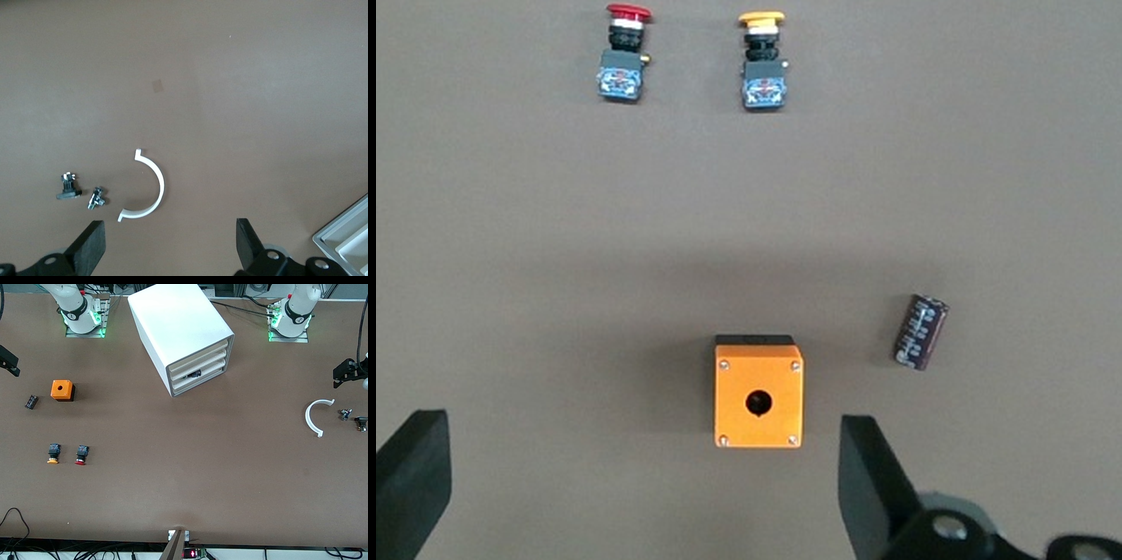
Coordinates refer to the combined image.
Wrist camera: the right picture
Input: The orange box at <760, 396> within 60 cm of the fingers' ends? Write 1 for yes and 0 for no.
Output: 1
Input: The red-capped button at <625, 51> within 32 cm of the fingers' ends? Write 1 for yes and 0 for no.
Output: 0
